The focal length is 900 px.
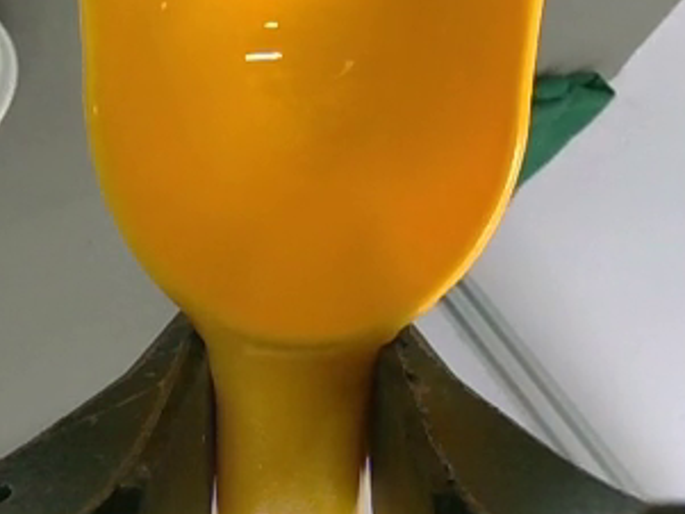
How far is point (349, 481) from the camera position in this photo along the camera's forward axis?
0.442 ft

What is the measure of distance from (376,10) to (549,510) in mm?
66

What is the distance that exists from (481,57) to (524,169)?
1.744ft

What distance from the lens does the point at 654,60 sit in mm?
651

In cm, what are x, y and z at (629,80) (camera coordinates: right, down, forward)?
(21.7, -13.4, 67.1)

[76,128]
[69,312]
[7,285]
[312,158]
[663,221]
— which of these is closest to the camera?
[312,158]

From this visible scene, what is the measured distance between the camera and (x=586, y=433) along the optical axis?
80.7 centimetres

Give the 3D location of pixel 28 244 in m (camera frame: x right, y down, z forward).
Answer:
(-0.122, -0.005, 0.343)

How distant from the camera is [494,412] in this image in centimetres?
9.9

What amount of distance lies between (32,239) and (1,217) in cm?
2.8

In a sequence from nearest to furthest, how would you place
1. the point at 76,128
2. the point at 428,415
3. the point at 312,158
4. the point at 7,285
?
1. the point at 428,415
2. the point at 312,158
3. the point at 76,128
4. the point at 7,285

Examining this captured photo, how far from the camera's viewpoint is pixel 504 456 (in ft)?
0.284

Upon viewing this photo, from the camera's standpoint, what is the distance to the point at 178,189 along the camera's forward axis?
119mm

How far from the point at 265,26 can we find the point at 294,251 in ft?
0.098

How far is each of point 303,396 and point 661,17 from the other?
57.7cm

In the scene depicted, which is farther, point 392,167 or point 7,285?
point 7,285

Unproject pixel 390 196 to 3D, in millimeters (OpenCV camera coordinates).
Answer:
(6, -8, 119)

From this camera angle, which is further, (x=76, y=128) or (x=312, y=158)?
(x=76, y=128)

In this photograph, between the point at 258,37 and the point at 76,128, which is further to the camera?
the point at 76,128

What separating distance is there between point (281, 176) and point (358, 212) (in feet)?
0.037

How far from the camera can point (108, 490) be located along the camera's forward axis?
0.074m

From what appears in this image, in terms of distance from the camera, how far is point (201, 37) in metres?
0.112

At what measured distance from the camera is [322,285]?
0.395ft
